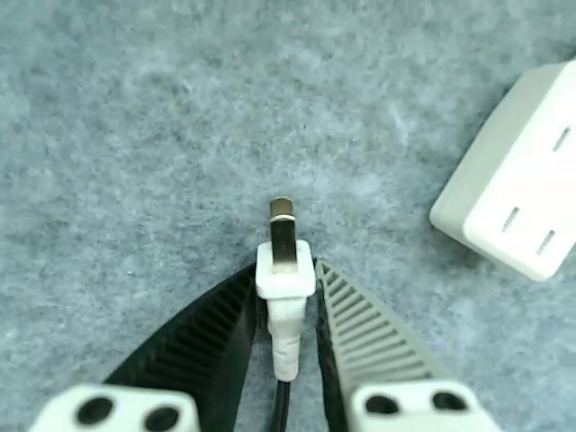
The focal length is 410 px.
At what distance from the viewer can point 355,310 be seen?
0.102 meters

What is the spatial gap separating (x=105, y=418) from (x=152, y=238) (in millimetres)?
52

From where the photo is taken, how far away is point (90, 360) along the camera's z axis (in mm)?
122

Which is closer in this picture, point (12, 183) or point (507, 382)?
point (12, 183)

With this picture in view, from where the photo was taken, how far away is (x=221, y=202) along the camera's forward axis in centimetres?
11.2

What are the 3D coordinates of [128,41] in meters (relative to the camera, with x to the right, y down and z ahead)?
(-0.039, -0.043, 0.100)

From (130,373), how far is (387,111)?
0.088 m

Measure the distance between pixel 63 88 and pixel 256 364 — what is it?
94 mm

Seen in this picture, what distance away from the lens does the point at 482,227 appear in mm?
97

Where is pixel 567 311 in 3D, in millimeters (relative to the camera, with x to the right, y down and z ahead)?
(91, 31, 132)

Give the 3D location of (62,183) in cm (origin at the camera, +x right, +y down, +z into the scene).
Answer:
(-5.9, -0.9, 10.7)

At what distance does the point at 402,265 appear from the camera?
0.123 metres

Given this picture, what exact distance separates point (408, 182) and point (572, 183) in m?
0.039

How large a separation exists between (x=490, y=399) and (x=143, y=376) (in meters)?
0.118

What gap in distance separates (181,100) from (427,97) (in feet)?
0.214

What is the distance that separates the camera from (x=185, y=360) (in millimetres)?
88

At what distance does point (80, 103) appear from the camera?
102mm

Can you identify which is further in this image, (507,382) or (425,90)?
(507,382)

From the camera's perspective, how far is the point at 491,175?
97mm

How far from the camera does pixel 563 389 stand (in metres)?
0.141
